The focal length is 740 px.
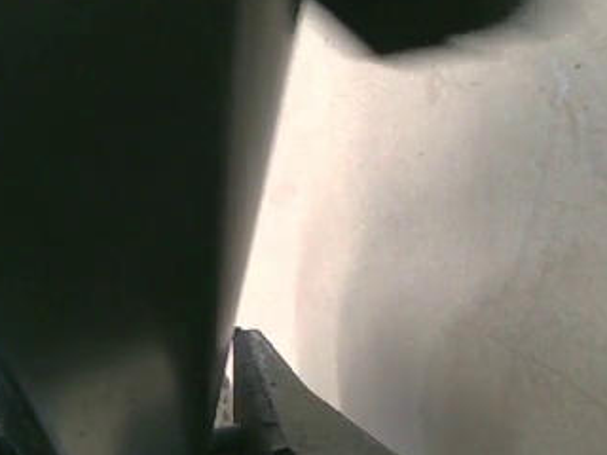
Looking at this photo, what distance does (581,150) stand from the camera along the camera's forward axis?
183 millimetres

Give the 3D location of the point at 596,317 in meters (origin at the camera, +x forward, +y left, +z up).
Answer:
(0.182, -0.067, -0.021)

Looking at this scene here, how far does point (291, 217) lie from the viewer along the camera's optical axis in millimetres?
273

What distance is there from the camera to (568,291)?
18.7 cm

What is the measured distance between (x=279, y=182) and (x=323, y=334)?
0.193 feet

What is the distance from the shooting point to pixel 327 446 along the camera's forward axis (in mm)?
89

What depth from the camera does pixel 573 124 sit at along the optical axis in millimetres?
185

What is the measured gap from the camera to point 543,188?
191 millimetres

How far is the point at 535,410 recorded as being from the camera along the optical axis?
19.5cm

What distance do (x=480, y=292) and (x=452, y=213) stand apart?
0.077 feet

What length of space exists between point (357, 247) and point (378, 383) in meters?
0.04

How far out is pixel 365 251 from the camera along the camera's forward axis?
0.24 metres

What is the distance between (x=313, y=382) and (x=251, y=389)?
15.7 centimetres

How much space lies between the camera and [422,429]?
22.6cm

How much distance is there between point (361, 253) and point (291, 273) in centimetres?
3.9

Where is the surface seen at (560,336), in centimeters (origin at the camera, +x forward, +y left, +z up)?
(18.9, -6.1, -2.6)

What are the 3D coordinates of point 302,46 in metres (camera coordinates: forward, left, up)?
(0.265, 0.001, 0.064)

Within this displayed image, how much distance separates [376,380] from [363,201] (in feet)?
0.19
